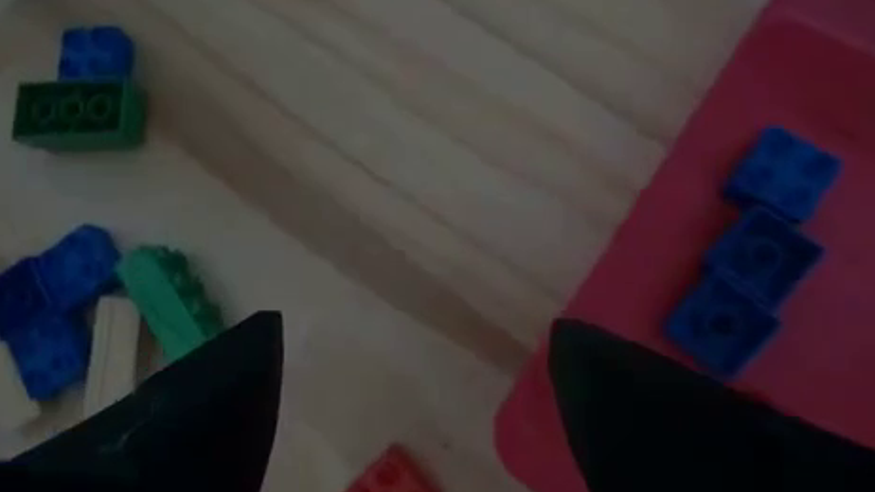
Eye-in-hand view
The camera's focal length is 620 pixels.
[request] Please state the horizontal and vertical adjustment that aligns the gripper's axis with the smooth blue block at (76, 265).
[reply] left: 15.4 cm, down: 6.8 cm
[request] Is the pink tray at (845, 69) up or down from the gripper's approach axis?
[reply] up
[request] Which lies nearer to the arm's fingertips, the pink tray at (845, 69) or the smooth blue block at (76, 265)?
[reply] the smooth blue block
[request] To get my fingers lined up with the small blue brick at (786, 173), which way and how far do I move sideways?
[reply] right: 16.5 cm
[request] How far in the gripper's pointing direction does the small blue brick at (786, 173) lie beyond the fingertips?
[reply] about 15.3 cm
